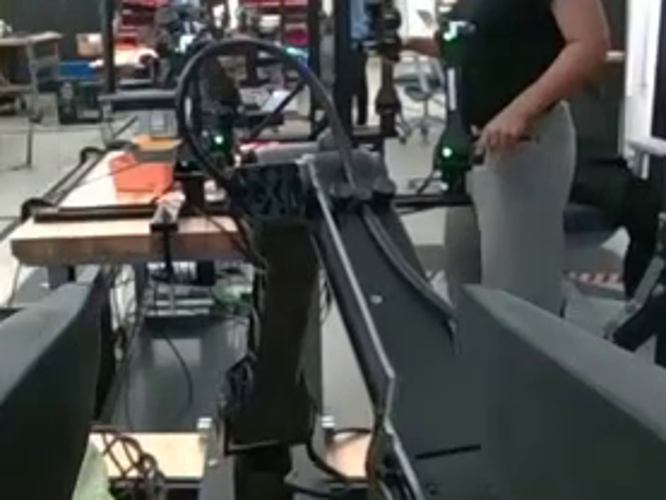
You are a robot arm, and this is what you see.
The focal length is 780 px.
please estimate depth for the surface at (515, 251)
1990 mm.
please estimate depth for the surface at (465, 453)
339 mm.
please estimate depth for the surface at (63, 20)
5454 mm.
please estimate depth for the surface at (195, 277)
2934 mm.
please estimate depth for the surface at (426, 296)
402 mm.
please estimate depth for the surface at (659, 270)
694 mm.
